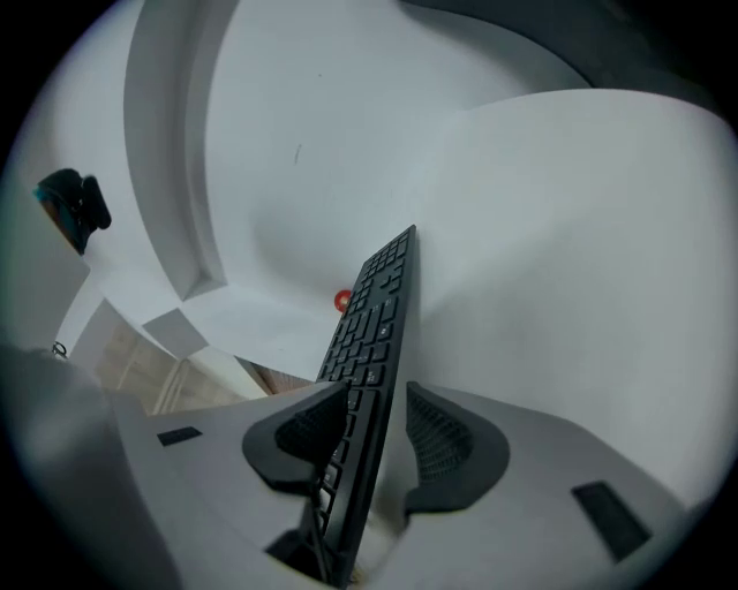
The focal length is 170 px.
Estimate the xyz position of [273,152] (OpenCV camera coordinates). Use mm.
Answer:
(-232, -341, 315)

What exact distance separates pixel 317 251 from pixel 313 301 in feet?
0.824

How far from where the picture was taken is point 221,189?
1.225ft

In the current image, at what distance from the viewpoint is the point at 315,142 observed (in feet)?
0.987

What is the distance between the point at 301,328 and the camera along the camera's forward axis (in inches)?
28.18

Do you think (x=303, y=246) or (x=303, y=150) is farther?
(x=303, y=246)

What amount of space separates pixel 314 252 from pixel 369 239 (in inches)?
7.25

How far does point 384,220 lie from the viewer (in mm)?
428

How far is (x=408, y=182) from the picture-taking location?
351 mm

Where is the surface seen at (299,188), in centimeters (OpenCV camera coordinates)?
(-18.1, -27.0, 38.1)

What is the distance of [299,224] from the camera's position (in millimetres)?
456

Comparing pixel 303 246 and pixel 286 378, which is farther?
pixel 286 378

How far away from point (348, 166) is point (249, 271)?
54.6 centimetres

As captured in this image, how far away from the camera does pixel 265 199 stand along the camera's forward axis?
40.4 centimetres

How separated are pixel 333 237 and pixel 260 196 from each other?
0.242 m

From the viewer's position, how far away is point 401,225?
16.90 inches

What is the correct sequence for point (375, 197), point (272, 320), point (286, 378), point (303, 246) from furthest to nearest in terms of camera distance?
point (286, 378) → point (272, 320) → point (303, 246) → point (375, 197)

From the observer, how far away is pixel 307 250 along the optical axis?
1.707 ft

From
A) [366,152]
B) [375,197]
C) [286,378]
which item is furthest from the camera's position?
[286,378]

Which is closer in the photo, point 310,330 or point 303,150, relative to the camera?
point 303,150

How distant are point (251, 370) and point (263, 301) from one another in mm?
1457

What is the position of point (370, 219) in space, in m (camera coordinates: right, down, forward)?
(-0.002, -0.196, 0.429)

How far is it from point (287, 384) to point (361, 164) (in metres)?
2.675
